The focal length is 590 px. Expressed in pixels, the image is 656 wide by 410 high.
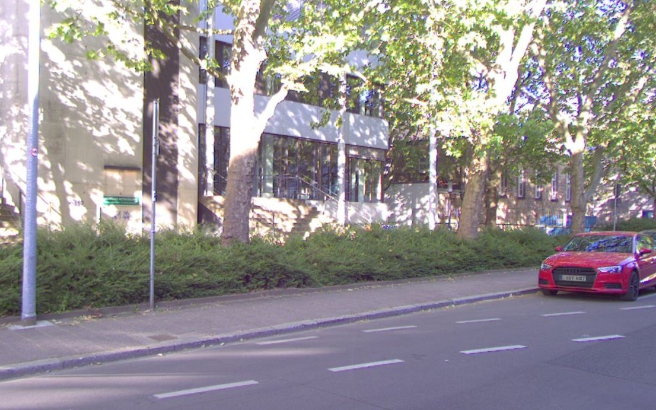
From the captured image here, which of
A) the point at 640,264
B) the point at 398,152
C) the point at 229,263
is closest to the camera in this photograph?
the point at 229,263

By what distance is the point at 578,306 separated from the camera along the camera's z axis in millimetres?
11681

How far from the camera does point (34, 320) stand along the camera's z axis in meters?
7.39

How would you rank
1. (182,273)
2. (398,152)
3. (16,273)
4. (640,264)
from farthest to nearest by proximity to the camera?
1. (398,152)
2. (640,264)
3. (182,273)
4. (16,273)

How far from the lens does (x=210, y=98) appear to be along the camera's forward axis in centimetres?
2111

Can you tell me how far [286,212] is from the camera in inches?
864

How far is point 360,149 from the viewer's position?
3406 cm

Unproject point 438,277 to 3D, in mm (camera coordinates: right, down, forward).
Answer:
(2673, 1736, 15282)

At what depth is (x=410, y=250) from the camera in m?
15.5

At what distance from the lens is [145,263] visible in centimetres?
943

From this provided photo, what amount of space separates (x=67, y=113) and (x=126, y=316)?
9874 mm

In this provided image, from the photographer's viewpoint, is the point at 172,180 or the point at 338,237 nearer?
the point at 338,237

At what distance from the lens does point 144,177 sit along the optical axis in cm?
1793

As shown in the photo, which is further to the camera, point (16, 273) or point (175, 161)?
point (175, 161)

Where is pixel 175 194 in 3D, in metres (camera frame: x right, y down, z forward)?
(-4.99, -0.33, 18.83)

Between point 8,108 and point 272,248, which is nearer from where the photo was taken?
point 272,248

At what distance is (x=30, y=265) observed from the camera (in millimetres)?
7342

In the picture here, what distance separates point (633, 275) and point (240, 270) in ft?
26.5

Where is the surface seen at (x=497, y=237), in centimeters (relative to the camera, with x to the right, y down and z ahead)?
(498, 93, 1865)

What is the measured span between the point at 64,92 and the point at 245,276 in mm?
8811

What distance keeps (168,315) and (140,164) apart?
1034cm

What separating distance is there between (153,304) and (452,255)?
941 centimetres

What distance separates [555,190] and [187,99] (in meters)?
48.4
